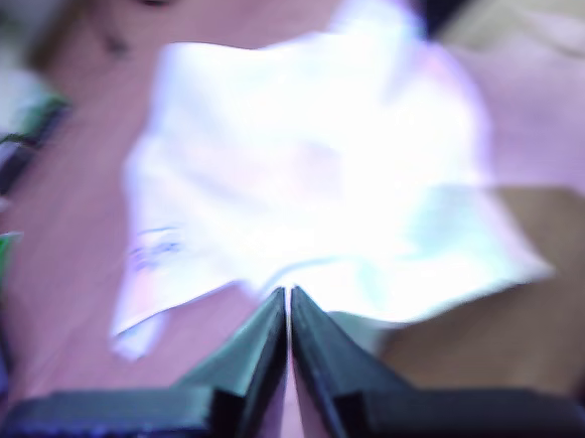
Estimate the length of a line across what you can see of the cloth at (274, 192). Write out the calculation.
True span ≈ 28.2 cm
Endpoints: (130, 250), (482, 110)
Span in the image = √((482 − 130)² + (250 − 110)²) = 379 px
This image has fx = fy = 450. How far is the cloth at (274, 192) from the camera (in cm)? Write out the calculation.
Depth = focal length × true span / span in the image = 450 × 28.2 / 379 = 33.5 cm
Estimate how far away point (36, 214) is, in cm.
46.7
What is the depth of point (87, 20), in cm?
52.1
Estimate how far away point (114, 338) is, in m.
0.364
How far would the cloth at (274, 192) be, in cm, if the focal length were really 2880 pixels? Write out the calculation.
Depth = focal length × true span / span in the image = 2880 × 28.2 / 379 = 214.3 cm
